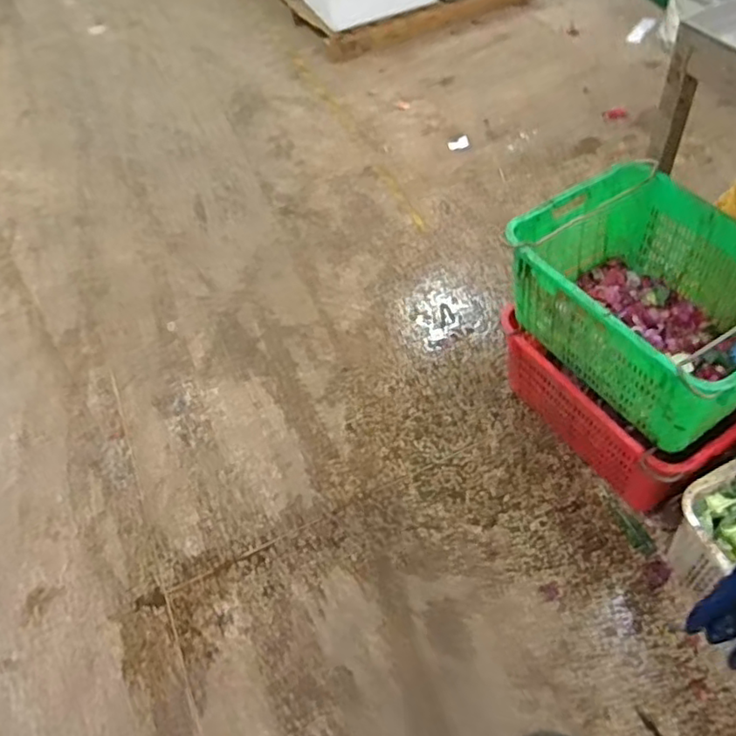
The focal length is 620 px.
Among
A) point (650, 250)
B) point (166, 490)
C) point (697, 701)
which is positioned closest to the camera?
point (697, 701)

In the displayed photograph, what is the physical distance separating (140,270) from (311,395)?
2.745ft

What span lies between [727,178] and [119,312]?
223.2 centimetres

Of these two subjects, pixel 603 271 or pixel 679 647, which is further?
pixel 603 271

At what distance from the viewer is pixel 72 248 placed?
90.70 inches

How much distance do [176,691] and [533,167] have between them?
2000mm

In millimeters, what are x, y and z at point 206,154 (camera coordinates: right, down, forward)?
(-635, -849, 2544)

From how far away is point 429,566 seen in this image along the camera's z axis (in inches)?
58.09

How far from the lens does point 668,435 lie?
1.208m

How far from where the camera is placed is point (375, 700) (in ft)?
4.407

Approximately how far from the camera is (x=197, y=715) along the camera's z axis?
1356mm

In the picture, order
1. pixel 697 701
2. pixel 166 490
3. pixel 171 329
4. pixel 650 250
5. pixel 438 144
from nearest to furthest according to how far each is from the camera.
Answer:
pixel 697 701 → pixel 650 250 → pixel 166 490 → pixel 171 329 → pixel 438 144

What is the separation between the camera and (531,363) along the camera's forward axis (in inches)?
58.79

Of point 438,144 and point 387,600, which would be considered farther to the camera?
point 438,144

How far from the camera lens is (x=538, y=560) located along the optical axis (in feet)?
4.713

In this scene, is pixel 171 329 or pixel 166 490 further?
pixel 171 329

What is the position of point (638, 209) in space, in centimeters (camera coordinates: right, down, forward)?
(65.1, -38.1, 143.5)

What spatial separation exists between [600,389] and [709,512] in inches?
13.10

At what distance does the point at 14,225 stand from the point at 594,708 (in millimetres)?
2454

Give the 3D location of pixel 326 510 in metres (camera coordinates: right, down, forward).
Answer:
(-0.101, 0.366, 1.595)

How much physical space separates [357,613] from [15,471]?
1017 mm

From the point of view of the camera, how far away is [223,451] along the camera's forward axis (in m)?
1.729

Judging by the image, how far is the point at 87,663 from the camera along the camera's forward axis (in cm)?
143.4
